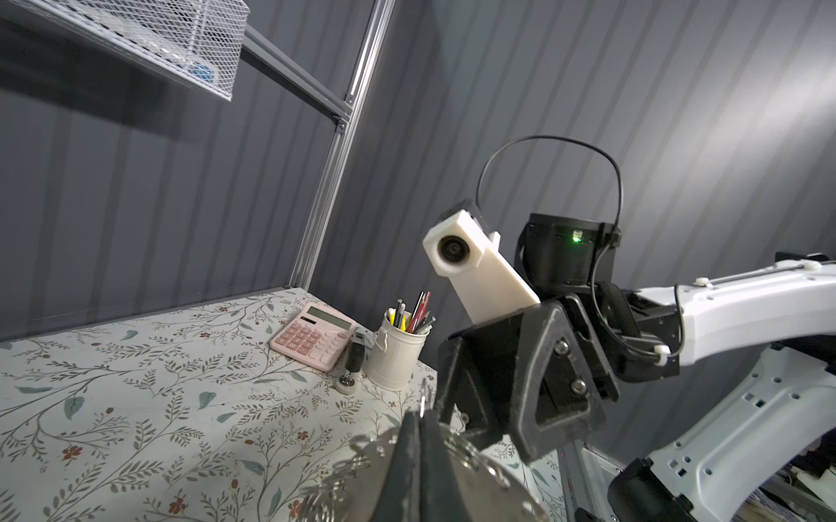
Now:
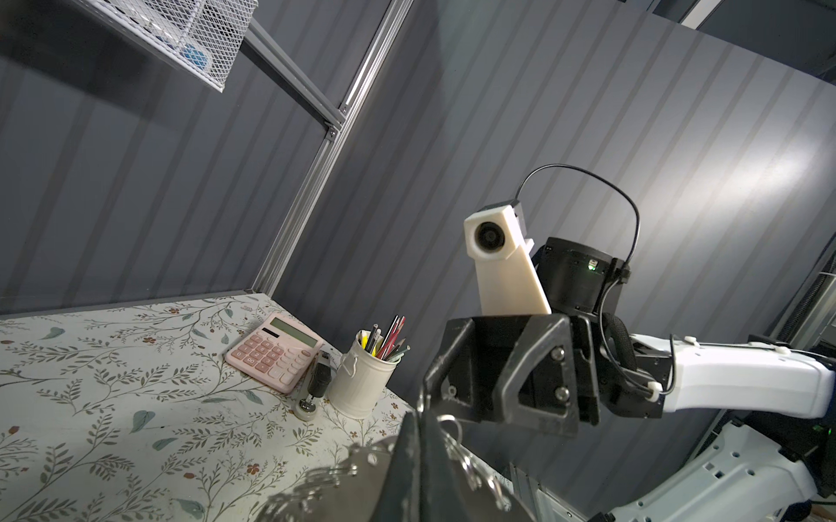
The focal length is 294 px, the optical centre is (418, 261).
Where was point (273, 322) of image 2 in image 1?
[310, 311]
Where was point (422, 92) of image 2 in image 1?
[423, 67]
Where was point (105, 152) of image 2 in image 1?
[145, 175]
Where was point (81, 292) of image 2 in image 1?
[147, 300]
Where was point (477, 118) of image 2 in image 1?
[481, 82]
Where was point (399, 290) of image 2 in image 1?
[423, 268]
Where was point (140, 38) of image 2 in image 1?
[153, 64]
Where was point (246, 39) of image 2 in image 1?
[245, 47]
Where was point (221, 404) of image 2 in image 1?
[270, 384]
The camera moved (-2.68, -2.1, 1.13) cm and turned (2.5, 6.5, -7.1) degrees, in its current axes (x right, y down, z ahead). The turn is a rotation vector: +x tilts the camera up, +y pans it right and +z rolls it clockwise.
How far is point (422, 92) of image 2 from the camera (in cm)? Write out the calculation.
Same point in image 1: (423, 67)
Lens distortion: small, but non-square pixels can throw off triangulation
Depth ≈ 71.4 cm
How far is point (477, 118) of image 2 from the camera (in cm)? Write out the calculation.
Same point in image 1: (481, 82)
Lens distortion: small, but non-square pixels can throw off triangulation
Depth ≈ 68.5 cm
